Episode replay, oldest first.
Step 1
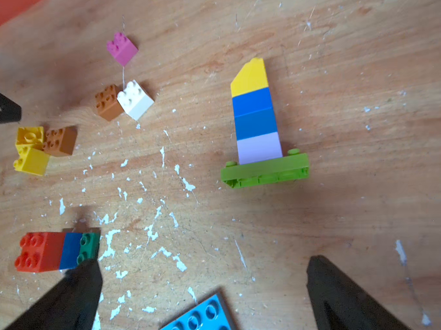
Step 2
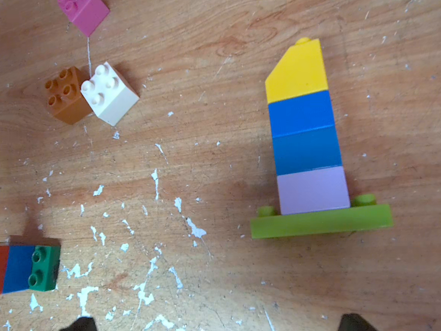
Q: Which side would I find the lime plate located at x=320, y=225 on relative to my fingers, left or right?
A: Right
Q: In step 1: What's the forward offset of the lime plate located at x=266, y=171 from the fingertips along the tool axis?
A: About 7.3 cm
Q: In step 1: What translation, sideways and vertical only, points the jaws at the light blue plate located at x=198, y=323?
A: 0.4 cm to the left, 9.4 cm down
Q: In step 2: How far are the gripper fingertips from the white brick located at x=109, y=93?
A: About 17.4 cm
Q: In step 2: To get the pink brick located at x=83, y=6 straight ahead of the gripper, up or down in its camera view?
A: Up
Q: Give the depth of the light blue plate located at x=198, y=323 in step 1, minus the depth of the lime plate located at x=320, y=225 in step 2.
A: 3.8 cm
